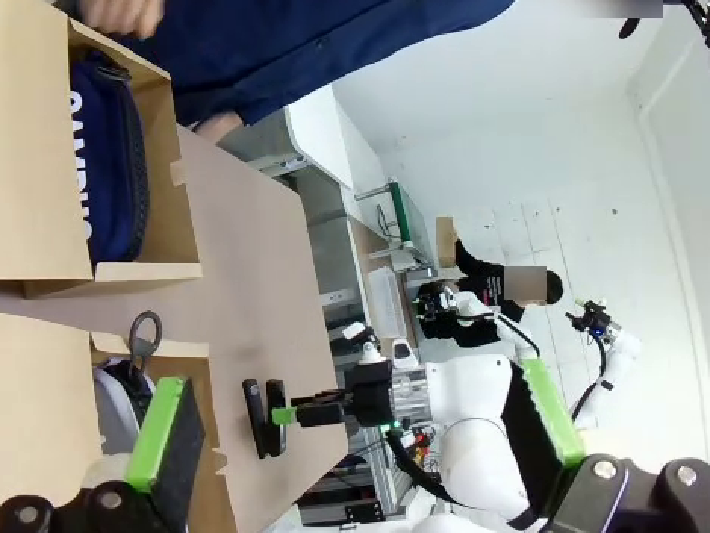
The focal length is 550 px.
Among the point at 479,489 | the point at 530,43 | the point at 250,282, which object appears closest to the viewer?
the point at 479,489

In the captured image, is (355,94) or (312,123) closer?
(312,123)

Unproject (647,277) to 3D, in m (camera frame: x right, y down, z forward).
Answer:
(2.037, 0.097, 3.461)

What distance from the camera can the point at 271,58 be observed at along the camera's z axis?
73.1 cm

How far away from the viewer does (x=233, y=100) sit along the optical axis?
79.7cm

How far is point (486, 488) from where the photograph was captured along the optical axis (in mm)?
639

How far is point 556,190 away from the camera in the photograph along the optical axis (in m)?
3.78

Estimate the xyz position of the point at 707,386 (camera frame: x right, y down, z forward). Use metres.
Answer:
(2.358, 0.822, 3.086)

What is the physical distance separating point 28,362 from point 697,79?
11.513 ft

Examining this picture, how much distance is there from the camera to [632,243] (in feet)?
11.63

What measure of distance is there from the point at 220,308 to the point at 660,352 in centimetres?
347.3

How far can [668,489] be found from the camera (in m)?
0.09

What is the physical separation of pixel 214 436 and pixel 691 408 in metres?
3.67

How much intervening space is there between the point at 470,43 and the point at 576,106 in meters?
1.19

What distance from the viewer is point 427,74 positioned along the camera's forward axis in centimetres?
348.0

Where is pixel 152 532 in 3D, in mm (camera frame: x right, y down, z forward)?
(-35, 47, 85)

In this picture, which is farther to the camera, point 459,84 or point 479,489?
point 459,84

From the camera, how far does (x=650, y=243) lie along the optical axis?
350.2cm

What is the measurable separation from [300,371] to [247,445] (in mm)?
271

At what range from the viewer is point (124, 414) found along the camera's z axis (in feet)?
1.31

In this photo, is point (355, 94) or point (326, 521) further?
point (355, 94)

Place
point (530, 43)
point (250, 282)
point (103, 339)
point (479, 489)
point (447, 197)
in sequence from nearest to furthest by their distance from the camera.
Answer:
point (103, 339) < point (479, 489) < point (250, 282) < point (530, 43) < point (447, 197)

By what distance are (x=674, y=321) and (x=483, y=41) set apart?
227.3 cm
